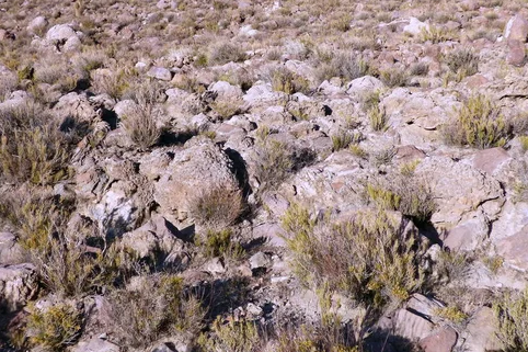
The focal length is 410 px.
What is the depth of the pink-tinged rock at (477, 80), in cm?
613.7
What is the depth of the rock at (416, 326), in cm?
274.0
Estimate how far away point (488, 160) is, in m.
4.242
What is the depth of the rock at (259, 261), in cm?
359.8
